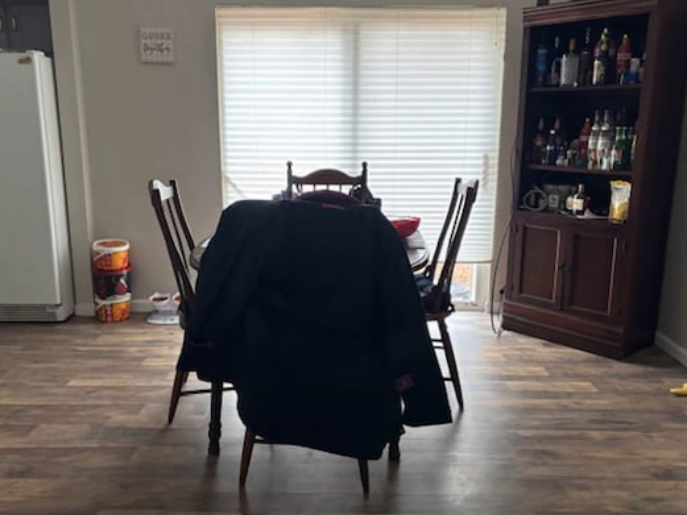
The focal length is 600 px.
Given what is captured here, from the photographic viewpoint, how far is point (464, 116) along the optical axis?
12.4 feet

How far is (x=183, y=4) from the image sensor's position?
11.9ft

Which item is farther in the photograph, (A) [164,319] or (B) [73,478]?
(A) [164,319]

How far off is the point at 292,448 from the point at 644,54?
2654mm

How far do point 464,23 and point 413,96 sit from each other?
524mm

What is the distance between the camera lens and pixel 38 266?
11.9 feet

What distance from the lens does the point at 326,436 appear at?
180 cm

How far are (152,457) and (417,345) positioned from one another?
1.16m

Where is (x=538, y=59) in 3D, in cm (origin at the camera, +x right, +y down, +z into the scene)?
(110, -112, 341)

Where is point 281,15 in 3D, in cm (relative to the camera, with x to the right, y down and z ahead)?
(-37, -146, 362)

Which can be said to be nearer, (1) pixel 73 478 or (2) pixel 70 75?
(1) pixel 73 478

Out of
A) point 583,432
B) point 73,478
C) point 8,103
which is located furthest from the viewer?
point 8,103

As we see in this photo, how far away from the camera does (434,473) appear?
85.2 inches

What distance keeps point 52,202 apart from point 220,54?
4.47 ft

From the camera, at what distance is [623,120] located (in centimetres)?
333

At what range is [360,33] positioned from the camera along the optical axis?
3660 mm

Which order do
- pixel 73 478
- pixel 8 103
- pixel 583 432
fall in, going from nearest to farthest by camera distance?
pixel 73 478 < pixel 583 432 < pixel 8 103

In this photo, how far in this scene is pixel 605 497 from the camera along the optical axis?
6.66ft

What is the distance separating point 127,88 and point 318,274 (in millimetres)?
2601

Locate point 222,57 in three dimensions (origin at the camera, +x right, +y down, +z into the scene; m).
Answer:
(-0.75, -1.23, 3.68)

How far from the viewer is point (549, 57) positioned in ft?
11.4

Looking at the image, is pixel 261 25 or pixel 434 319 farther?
pixel 261 25

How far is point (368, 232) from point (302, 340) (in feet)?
1.27
